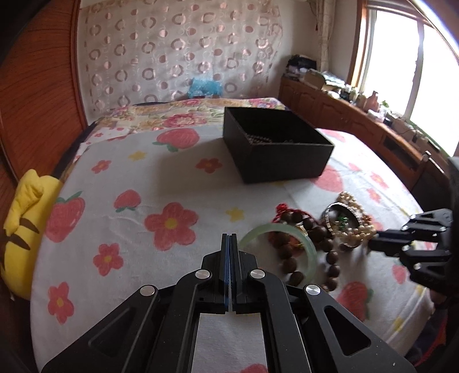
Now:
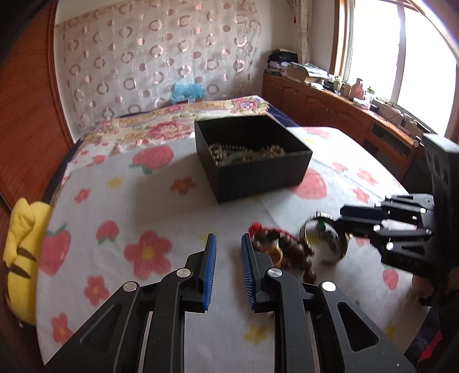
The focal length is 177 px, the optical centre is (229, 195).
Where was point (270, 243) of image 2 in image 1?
[294, 223]
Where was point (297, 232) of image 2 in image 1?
[319, 217]
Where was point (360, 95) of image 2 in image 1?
[375, 107]
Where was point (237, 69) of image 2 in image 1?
[256, 71]
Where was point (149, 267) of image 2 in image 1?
[171, 237]
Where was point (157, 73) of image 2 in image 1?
[176, 66]
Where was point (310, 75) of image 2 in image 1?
[327, 83]
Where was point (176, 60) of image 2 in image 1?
[196, 55]
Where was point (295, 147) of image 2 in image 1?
[318, 141]
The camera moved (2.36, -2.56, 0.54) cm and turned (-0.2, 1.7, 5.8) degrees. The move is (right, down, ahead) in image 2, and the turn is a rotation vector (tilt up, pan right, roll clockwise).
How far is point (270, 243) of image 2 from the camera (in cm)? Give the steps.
Match in image 1: (294, 223)
Lens distortion: small
With the camera's turn undone = (294, 223) rotated by (0.2, -1.7, -5.8) degrees = (291, 216)
Shift in y = 216 - 243 = -27 px
Pixels from centre = 216 - 195 = 21 px
Depth = (focal length * move down - pixels from centre * move ahead) / shift = (177 * (-2.56) - 21 * 0.54) / (-27) = (-453.12 - 11.34) / (-27) = -464.46 / (-27) = 17.2 cm
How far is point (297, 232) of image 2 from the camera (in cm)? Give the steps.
Match in image 1: (319, 217)
Lens distortion: too large to triangulate
Depth by eye: about 18.4 cm
